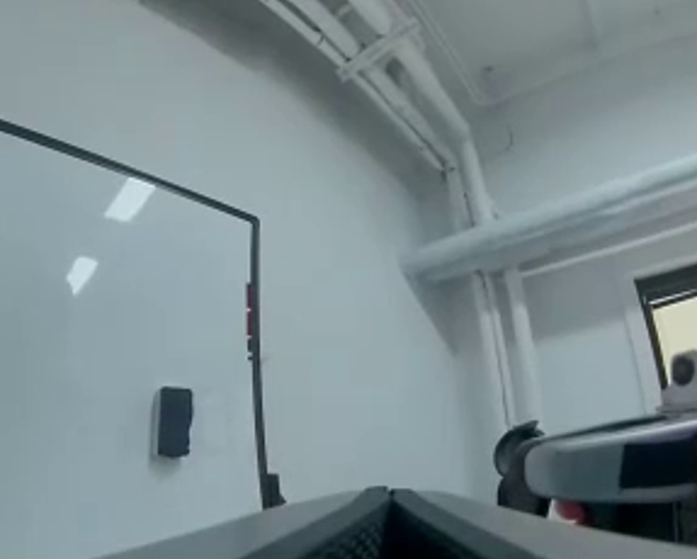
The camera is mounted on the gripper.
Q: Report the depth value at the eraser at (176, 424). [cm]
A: roughly 57.5 cm
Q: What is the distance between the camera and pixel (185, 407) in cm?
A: roughly 59.7 cm
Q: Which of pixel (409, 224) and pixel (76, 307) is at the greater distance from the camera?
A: pixel (409, 224)
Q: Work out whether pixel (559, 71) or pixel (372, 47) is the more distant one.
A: pixel (559, 71)
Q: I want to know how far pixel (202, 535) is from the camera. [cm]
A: roughly 7.1 cm
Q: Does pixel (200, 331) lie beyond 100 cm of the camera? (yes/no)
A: no
